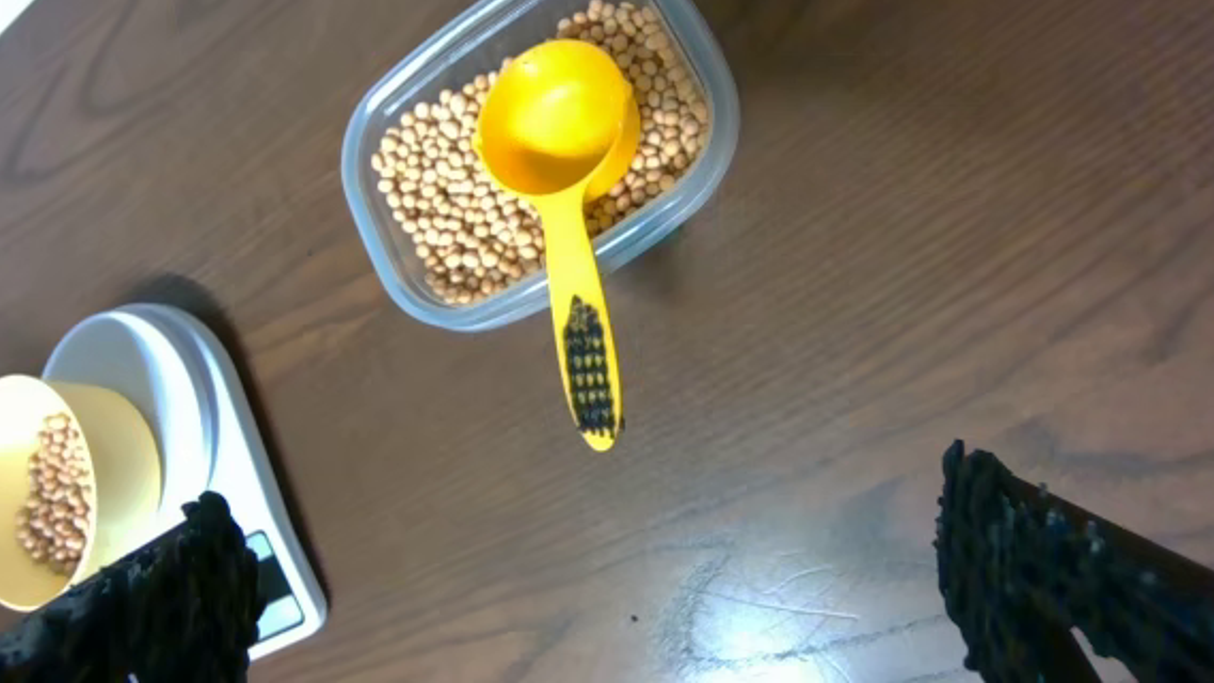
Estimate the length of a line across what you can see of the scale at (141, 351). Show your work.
Real size ≈ 21.8 cm
Opposite edges: (100, 314), (317, 628)
Size in pixels = sqrt((317 - 100)^2 + (628 - 314)^2) = 382 px
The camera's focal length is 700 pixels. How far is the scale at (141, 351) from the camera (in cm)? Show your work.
Depth = focal length * real size / size in pixels = 700 * 21.8 / 382 = 39.9 cm
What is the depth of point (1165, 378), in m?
0.25
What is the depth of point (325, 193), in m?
0.40
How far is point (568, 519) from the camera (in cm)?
33.3
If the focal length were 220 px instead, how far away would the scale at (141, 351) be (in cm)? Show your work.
Depth = focal length * real size / size in pixels = 220 * 21.8 / 382 = 12.6 cm
